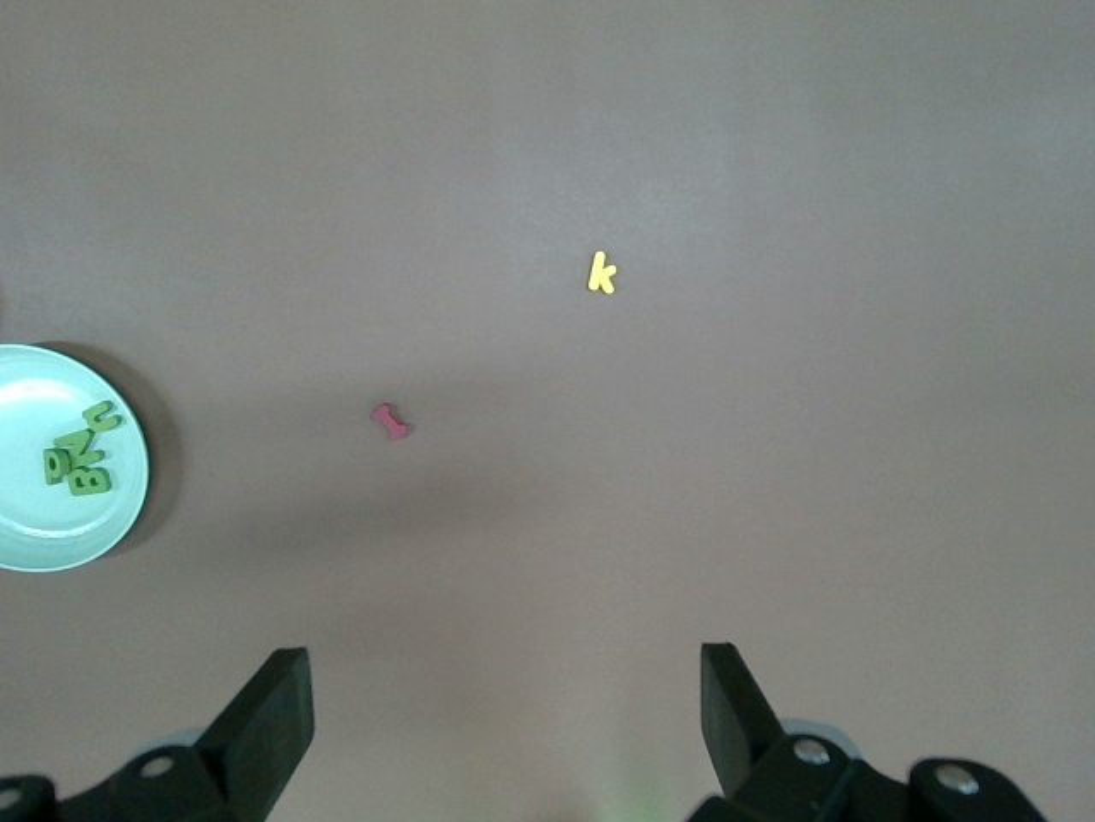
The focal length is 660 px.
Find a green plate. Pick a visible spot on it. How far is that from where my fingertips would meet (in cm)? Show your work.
Where the fingertips would meet: pixel (507, 655), depth ≈ 16.4 cm
Green plate: pixel (55, 530), depth ≈ 58.9 cm
Forward = object depth − fingertip depth = 58.9 − 16.4 = 42.5 cm
Right of the fingertips ≈ -43.4 cm
Down from the fingertips ≈ 4.5 cm
Distance = √(forward² + right² + down²) = √(42.5² + (-43.4)² + 4.5²) = 60.9 cm
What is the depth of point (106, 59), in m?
0.527
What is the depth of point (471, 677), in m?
0.645
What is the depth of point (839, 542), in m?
0.641
